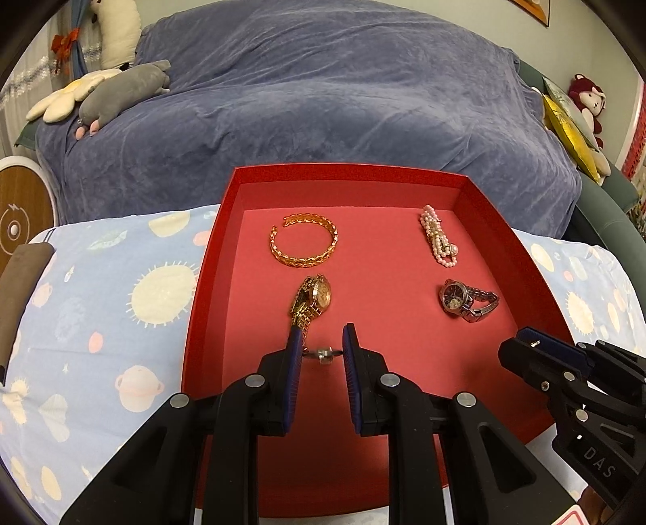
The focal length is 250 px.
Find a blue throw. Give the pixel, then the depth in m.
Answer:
(343, 101), 0.544 m

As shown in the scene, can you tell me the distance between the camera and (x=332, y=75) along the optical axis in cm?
70.2

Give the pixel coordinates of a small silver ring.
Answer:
(323, 356)

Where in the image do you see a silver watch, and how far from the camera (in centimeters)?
(464, 302), 16.4 centimeters

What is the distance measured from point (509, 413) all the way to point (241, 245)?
0.839 feet

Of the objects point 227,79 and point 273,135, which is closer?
point 273,135

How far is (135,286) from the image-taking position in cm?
17.0

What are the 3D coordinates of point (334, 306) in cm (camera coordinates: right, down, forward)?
(0.7, 2.5, 17.6)

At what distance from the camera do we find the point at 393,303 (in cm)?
18.1

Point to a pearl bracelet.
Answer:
(439,241)

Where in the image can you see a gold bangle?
[304, 241]

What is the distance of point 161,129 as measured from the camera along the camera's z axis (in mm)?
499

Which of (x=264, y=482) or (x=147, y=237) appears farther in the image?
(x=147, y=237)

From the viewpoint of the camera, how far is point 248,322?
0.163m

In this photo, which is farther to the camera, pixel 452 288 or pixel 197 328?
pixel 452 288

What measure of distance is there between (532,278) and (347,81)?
870mm

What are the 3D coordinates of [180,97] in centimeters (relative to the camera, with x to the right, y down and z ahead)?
(-47.9, -57.8, 57.8)

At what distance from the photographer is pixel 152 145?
51.2cm

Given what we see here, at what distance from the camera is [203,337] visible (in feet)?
0.395

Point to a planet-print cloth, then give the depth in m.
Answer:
(121, 323), 0.147 m

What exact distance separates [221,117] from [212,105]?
0.079 m

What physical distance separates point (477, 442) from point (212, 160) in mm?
711

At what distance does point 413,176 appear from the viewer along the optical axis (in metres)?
0.226
